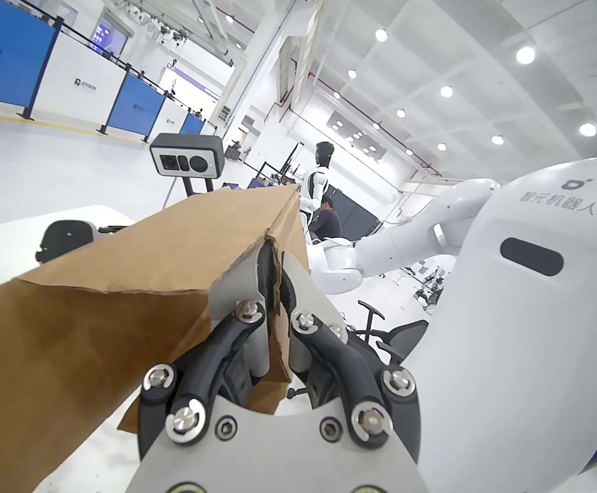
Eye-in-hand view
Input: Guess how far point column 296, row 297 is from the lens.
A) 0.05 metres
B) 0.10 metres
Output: B)
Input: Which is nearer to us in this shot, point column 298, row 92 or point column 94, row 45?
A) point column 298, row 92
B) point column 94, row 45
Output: B)
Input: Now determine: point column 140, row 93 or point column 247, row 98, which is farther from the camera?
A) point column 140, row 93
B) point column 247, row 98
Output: B)
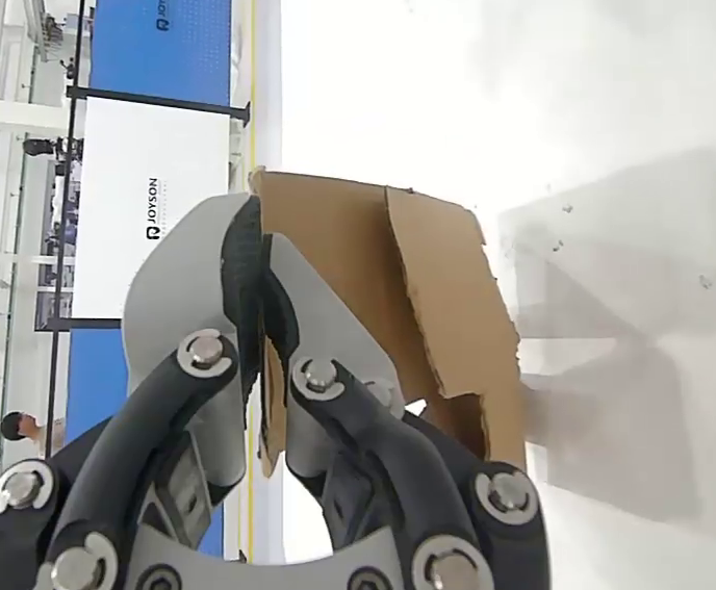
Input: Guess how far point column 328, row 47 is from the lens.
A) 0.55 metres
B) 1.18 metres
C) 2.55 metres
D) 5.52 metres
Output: A)
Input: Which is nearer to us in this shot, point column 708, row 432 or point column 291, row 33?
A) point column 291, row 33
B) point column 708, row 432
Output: B)
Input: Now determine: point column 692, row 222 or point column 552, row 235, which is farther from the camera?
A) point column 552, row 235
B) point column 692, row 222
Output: A)
